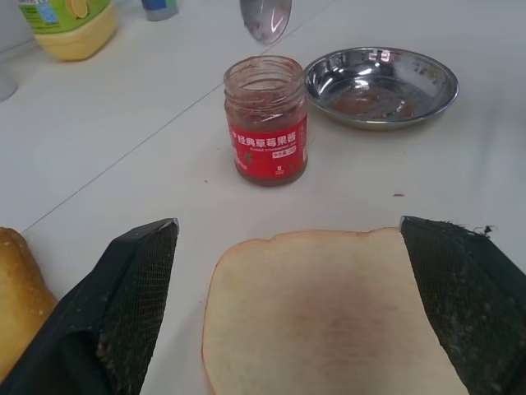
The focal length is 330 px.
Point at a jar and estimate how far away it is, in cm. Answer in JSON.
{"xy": [265, 100], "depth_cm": 19.6}
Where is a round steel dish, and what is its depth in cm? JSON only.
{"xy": [370, 88], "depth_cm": 32.8}
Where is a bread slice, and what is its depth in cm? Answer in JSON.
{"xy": [315, 313], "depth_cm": 16.4}
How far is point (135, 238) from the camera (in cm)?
7.7
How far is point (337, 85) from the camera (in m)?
0.332
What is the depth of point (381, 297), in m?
0.167
